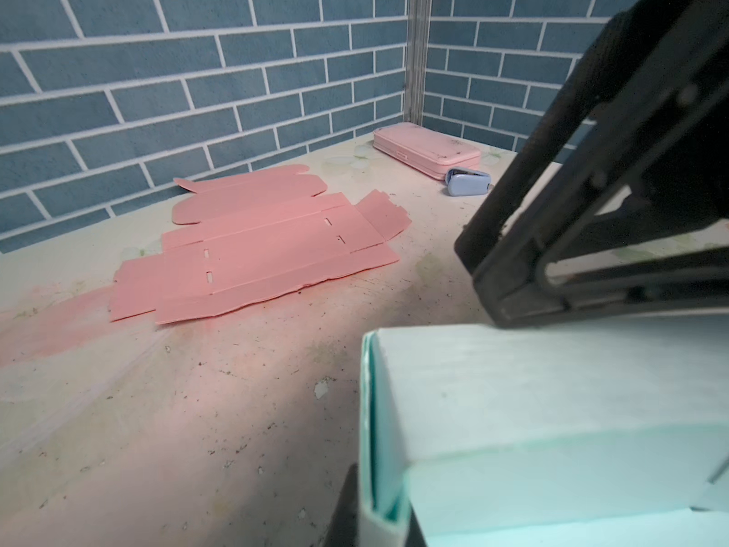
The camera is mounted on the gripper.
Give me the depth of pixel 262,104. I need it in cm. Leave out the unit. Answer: 54.5
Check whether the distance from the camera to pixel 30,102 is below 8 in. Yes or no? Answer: No.
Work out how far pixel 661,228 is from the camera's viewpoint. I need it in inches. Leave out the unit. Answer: 4.0
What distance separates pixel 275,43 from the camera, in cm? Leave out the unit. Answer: 52.4
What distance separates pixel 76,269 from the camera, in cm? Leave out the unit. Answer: 34.7
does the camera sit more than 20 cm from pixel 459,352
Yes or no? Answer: No.
